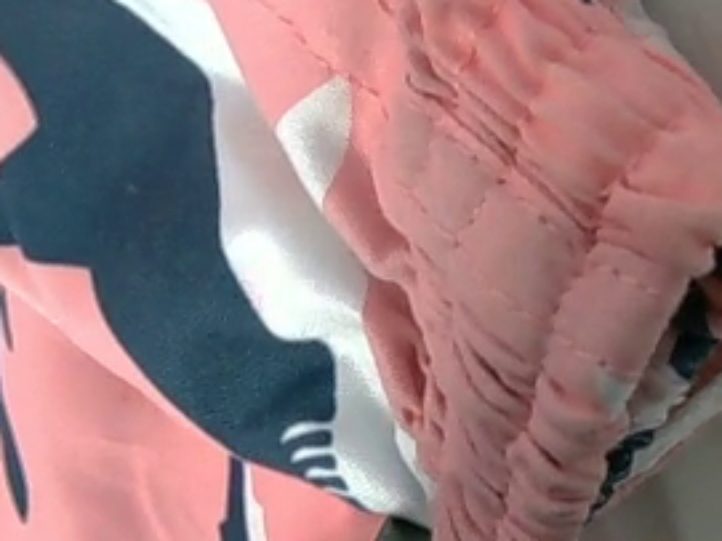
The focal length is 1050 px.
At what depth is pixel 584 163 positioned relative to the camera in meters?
0.093

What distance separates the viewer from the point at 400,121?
108 millimetres

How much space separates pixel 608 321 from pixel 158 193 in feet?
0.282

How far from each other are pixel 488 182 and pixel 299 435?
59mm

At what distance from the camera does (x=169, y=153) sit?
153mm

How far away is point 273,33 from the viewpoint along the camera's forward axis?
0.430 ft

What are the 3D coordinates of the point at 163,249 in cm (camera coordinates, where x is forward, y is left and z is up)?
(15.6, 3.0, 0.3)

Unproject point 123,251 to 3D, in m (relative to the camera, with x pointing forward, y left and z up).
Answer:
(0.160, 0.037, 0.002)

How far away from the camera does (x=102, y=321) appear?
0.164m

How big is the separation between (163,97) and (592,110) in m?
0.076

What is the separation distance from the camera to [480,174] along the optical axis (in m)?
0.100

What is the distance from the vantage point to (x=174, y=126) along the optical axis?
0.150m

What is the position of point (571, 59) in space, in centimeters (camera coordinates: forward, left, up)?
(9.8, -2.1, 2.1)

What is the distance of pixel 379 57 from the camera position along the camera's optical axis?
0.120 metres

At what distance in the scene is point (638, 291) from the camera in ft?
0.292

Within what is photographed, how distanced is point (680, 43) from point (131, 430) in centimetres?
11.2
